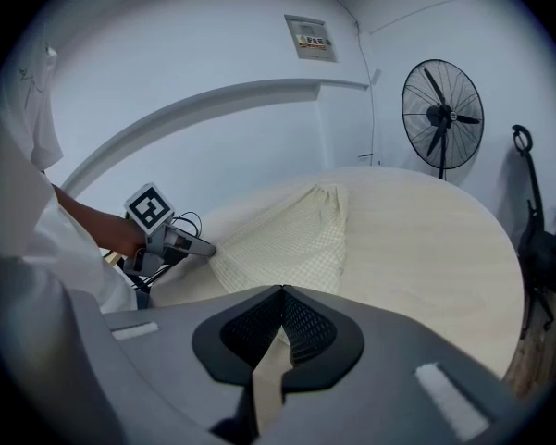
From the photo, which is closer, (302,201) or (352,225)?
(352,225)

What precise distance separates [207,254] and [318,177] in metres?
0.59

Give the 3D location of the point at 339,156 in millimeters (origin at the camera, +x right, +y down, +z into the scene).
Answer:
(631, -673, 1272)

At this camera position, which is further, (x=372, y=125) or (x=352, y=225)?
(x=372, y=125)

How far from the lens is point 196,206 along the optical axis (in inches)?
42.91

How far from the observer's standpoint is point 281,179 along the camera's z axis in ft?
4.08

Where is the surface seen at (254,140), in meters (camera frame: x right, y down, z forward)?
(-0.194, -0.671, 1.038)

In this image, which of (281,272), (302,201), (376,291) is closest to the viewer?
(376,291)

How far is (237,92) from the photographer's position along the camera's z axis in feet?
2.71

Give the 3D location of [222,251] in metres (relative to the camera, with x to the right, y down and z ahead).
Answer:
(-0.131, 0.068, 0.316)

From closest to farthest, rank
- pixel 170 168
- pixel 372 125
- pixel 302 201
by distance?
pixel 302 201 < pixel 170 168 < pixel 372 125

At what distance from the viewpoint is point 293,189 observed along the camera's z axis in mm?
582

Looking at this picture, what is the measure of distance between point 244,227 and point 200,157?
3.017 feet

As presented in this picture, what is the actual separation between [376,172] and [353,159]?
38.82 inches

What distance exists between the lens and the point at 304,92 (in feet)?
3.20

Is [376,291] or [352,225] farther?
[352,225]

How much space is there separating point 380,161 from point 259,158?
1.36 meters

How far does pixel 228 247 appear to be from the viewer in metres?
0.32

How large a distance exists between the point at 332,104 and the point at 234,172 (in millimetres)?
1124

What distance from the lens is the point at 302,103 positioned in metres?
1.01

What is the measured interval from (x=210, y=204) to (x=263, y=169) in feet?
1.77

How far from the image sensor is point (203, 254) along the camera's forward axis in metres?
0.28

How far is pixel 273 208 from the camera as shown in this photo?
0.43 meters
